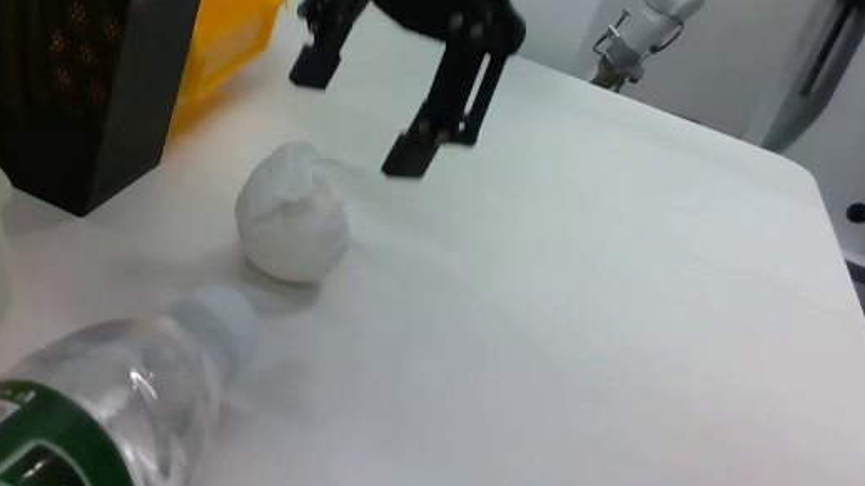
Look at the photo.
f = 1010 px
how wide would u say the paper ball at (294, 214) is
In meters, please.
0.045 meters.
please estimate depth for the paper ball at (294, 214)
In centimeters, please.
42.3 centimeters.
